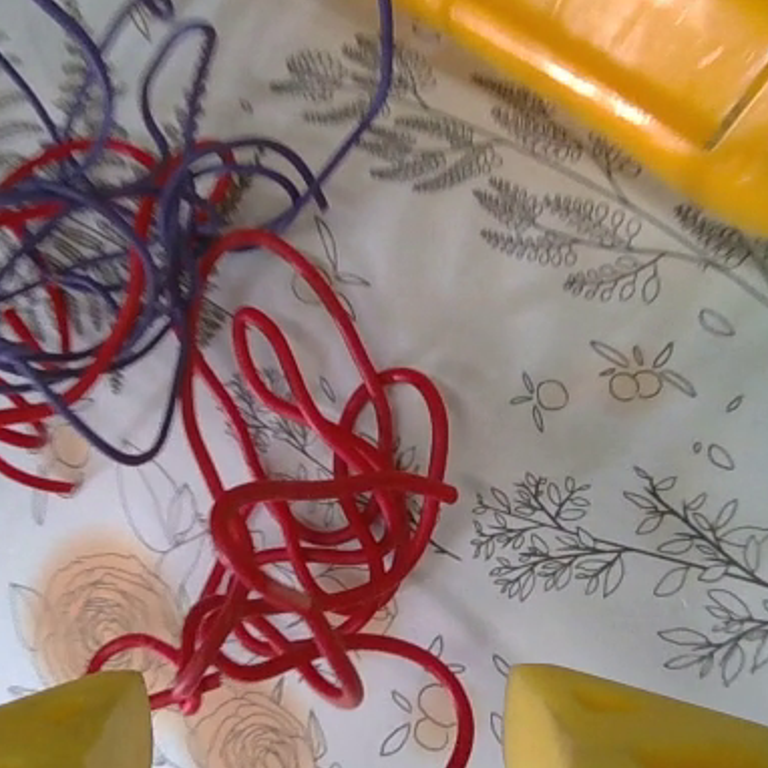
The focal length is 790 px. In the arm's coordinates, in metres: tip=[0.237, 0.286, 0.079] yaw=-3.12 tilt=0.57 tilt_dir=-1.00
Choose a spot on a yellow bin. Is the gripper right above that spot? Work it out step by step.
Yellow bin: at (746, 55)
Going straight down, the gripper lands at: (427, 597)
Error right in the image ≈ 0.051 m
Error up in the image ≈ 0.079 m
Image right, in the arm's axes = (cos(yaw), sin(yaw)) = (cos(-3.12), sin(-3.12)) = (-1.000, -0.022)
Image up, in the arm's axes = (-sin(yaw), cos(yaw)) = (0.022, -1.000)
Move = error right × image right + error up × image up = 0.051 × (-1.000, -0.022) + 0.079 × (0.022, -1.000) = (-0.049, -0.080) m
Target = tip + move = (0.237, 0.286) + (-0.049, -0.080) = (0.188, 0.206) m
Distance to move = √((-0.049)² + (-0.080)²) = 0.094 m
Lined up (within 0.02 m)? 0.094 ≥ 0.02, so no
